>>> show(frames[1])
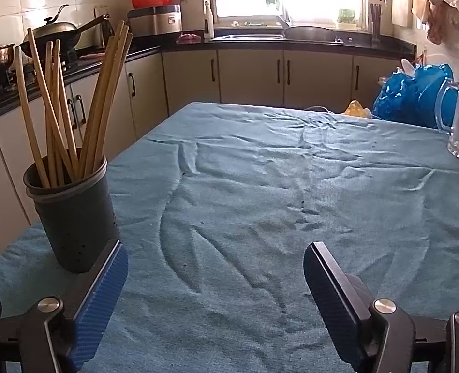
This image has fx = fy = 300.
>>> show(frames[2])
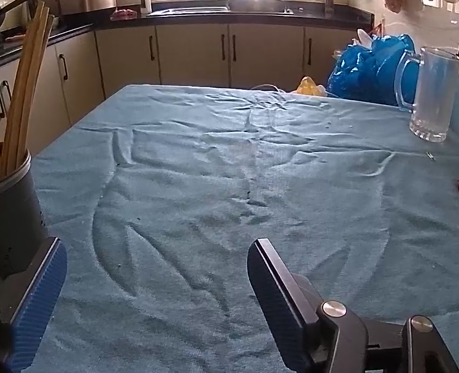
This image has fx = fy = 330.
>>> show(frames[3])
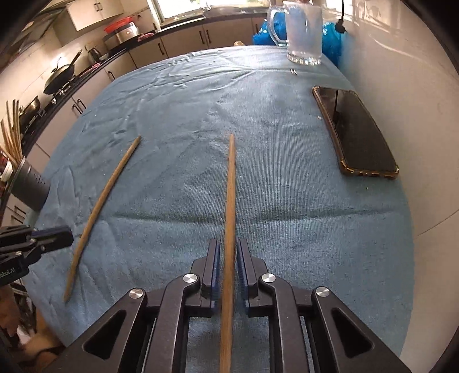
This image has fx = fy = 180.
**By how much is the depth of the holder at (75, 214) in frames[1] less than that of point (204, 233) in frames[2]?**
0.084 m.

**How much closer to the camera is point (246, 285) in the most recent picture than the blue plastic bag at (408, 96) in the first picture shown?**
0.638 m.

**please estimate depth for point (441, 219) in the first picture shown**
0.312 m.

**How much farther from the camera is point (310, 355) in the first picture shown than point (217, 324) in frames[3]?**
0.089 m.

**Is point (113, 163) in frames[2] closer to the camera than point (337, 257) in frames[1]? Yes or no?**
No.

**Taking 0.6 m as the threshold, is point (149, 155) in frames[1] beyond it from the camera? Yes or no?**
No.

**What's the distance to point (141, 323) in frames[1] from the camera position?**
0.219 m.

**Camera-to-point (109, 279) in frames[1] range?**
0.095 m.

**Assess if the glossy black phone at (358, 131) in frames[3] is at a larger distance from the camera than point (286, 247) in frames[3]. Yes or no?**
Yes.

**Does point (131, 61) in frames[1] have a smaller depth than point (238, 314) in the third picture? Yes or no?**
No.

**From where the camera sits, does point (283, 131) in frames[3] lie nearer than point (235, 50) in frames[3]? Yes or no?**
Yes.

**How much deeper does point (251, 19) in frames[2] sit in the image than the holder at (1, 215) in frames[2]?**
1.185 m.

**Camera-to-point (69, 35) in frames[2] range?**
1.273 m.

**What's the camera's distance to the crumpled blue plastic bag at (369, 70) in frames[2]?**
0.774 m.

